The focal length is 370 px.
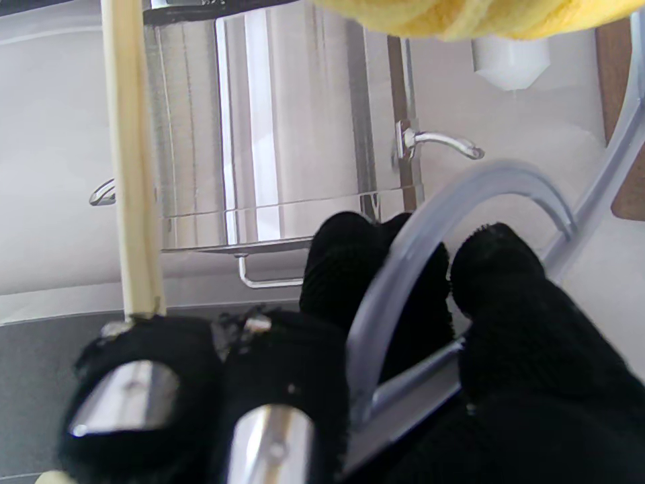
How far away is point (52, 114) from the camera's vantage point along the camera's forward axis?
1.234ft

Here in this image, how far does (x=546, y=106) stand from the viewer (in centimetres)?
30.7

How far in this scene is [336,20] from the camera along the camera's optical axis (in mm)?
350

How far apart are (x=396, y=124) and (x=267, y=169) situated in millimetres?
129

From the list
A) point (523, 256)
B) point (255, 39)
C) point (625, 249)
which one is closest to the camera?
point (523, 256)

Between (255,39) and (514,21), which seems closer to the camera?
(514,21)

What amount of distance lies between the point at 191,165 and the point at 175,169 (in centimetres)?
1.8

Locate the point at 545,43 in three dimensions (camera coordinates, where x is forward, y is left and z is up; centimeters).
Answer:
(30.5, -19.1, 16.9)

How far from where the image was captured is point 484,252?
85mm

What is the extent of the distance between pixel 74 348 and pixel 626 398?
0.465 meters

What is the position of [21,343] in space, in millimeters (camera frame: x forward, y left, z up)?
(388, 312, -105)

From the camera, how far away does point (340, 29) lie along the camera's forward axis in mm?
348

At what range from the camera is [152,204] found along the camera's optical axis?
15.7 centimetres

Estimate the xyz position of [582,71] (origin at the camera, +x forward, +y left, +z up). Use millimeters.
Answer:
(303, -221, 145)

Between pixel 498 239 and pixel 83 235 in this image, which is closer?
pixel 498 239

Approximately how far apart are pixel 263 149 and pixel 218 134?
0.052 meters

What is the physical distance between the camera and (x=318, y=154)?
350 mm

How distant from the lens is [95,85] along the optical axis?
0.378m

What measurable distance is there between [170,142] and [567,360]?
0.402 meters

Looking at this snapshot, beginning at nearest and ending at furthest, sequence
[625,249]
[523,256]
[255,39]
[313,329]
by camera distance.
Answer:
[313,329]
[523,256]
[625,249]
[255,39]

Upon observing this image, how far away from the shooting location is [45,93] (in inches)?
14.77

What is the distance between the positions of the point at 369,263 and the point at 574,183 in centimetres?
30.8
